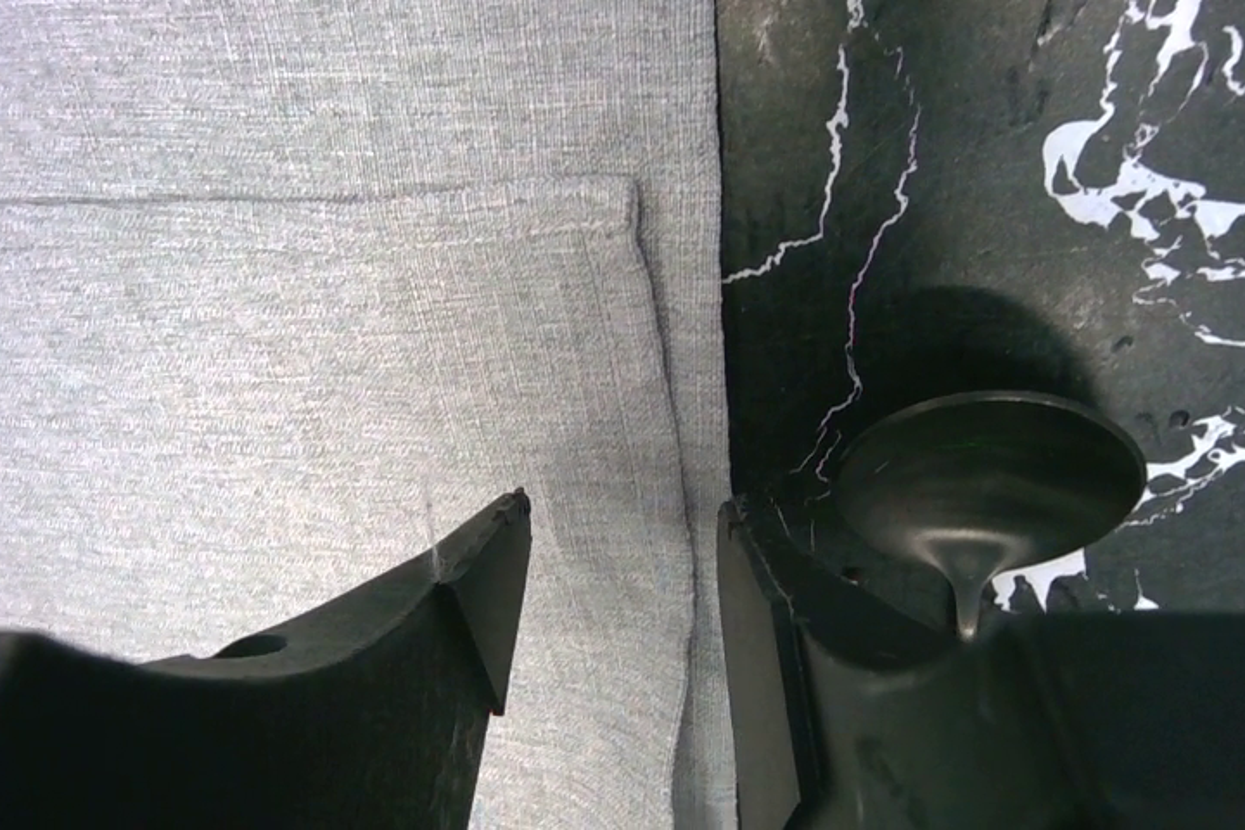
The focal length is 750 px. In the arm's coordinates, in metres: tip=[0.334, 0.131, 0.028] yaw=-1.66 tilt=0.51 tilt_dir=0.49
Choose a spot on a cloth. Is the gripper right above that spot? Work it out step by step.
Cloth: pixel (102, 99)
Going straight down, the gripper lands at: (638, 477)
Error right in the picture: about -0.115 m
Error up in the picture: about 0.074 m
Picture right, in the arm's axes = (cos(yaw), sin(yaw)) = (cos(-1.66), sin(-1.66)) = (-0.089, -0.996)
Picture up, in the arm's axes = (-sin(yaw), cos(yaw)) = (0.996, -0.089)
Move = error right * picture right + error up * picture up = -0.115 * (-0.089, -0.996) + 0.074 * (0.996, -0.089) = (0.084, 0.108) m
New position = tip + move = (0.334, 0.131) + (0.084, 0.108) = (0.418, 0.239) m
Length of the move = sqrt(0.084^2 + 0.108^2) = 0.137 m
Lined up (within 0.02 m)? 0.137 >= 0.02, so no
